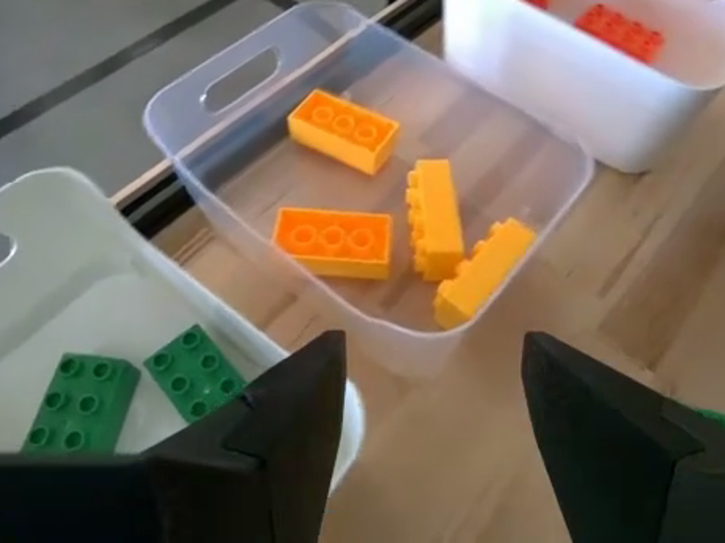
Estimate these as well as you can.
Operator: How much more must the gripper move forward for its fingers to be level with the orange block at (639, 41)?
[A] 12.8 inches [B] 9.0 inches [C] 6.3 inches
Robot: [A]
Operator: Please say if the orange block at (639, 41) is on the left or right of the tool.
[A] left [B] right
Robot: [B]
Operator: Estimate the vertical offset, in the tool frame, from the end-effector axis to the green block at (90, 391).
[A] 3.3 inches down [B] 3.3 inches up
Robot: [A]
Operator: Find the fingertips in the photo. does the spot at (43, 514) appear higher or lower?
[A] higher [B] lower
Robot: [B]
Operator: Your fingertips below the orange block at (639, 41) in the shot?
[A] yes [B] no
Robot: [A]
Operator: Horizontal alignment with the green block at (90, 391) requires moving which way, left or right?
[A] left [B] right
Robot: [A]
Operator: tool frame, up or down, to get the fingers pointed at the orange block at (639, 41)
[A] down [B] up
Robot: [B]
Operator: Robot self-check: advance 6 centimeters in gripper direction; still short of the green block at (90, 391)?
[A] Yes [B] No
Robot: [A]
